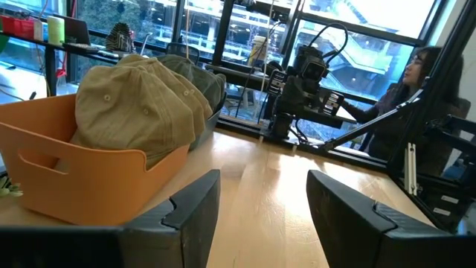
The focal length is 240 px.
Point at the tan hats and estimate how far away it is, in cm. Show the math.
Pixel: (141, 104)
Opposite edges: (77, 94), (193, 133)
Size in pixels = sqrt((193 - 77)**2 + (133 - 94)**2) = 122 px
Physical size ~ 16.3 cm
Depth = focal length * physical size / size in pixels = 240 * 16.3 / 122 = 32.1 cm
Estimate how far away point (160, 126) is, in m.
0.32
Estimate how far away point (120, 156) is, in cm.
25.2
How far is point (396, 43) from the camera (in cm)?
286.6
